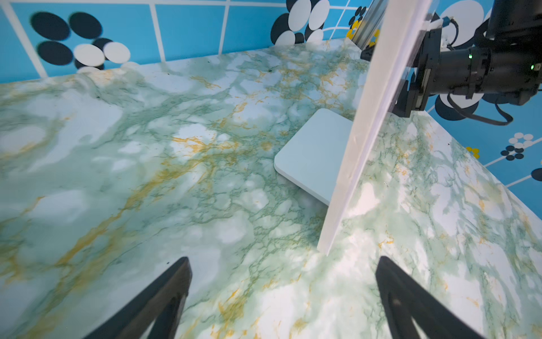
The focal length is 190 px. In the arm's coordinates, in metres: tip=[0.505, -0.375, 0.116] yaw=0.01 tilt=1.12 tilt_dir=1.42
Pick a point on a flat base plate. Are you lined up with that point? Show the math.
Flat base plate: at (311, 156)
Going straight down, the gripper lands at: (246, 283)
Offset right in the picture ≈ 0.069 m
Offset up in the picture ≈ 0.136 m
Picture right, in the arm's axes = (cos(yaw), sin(yaw)) = (cos(0.01), sin(0.01)) = (1.000, 0.010)
Picture up, in the arm's axes = (-sin(yaw), cos(yaw)) = (-0.010, 1.000)
Move = offset right * picture right + offset up * picture up = 0.069 * (1.000, 0.010) + 0.136 * (-0.010, 1.000) = (0.068, 0.137) m
Target = tip + move = (0.505, -0.375) + (0.068, 0.137) = (0.573, -0.238) m
Distance to move = sqrt(0.068^2 + 0.137^2) = 0.153 m
Lined up (within 0.02 m)? 0.153 >= 0.02, so no
